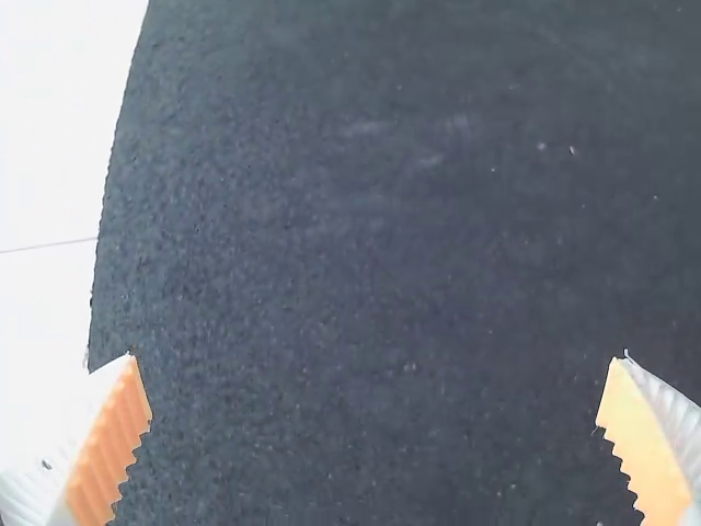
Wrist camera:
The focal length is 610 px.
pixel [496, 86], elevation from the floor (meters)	0.000
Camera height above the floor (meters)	0.325
